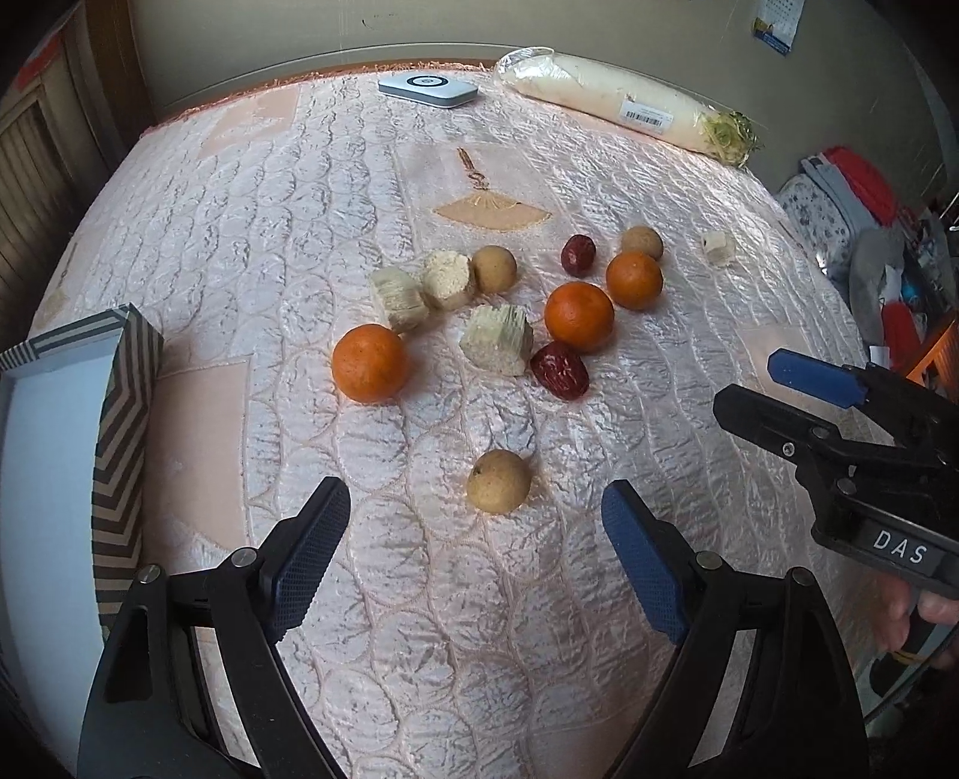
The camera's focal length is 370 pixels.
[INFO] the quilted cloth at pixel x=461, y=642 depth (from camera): 0.12 metres
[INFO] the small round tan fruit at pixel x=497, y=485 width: 0.02 metres
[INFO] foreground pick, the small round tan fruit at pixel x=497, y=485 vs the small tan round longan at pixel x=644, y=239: the small round tan fruit
